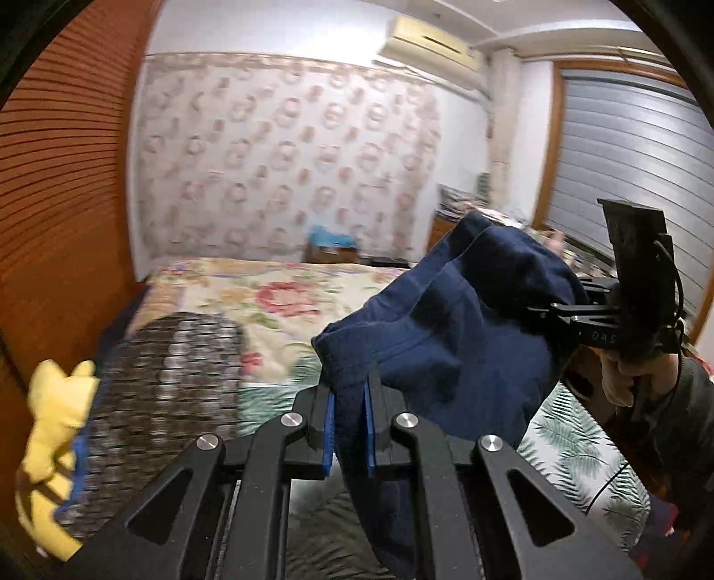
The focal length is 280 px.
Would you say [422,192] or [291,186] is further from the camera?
[422,192]

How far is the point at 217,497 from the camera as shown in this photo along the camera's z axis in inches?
2.08

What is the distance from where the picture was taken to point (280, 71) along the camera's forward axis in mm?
1292

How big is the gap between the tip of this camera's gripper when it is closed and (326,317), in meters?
0.863

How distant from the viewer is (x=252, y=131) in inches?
57.65

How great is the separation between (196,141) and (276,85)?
633mm

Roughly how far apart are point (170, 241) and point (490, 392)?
2063 mm

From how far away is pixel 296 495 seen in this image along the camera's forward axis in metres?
0.215

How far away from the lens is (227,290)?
1.013 metres

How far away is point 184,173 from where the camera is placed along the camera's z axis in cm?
144.5

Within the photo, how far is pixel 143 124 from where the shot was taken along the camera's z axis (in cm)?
114.4

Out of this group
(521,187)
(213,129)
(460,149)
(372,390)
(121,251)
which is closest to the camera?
(372,390)

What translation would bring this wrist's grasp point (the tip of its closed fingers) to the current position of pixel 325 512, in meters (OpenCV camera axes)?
(-0.023, 0.164, 0.072)

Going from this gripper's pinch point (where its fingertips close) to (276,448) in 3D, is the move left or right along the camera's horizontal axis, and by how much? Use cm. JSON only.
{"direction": "left", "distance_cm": 1.9}

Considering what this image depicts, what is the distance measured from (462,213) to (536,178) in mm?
666

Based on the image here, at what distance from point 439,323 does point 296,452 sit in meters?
0.117

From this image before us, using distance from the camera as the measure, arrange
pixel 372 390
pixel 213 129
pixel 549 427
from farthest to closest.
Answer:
pixel 213 129 > pixel 549 427 > pixel 372 390

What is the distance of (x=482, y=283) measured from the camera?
0.206m

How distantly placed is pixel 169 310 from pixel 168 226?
116.0 cm

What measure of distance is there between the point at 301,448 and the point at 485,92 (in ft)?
8.555

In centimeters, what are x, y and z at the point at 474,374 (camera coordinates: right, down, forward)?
(6.9, 4.1, 13.9)

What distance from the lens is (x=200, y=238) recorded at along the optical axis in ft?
5.545

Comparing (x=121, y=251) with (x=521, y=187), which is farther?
(x=521, y=187)

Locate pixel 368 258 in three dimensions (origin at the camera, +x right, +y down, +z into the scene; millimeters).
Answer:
(138, -316, 2044)

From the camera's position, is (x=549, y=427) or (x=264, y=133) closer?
(x=549, y=427)

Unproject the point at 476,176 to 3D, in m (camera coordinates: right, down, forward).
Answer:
(1.101, -1.083, 2.047)

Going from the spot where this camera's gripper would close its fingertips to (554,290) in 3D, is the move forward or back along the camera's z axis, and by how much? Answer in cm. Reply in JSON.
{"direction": "forward", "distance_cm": 5.5}
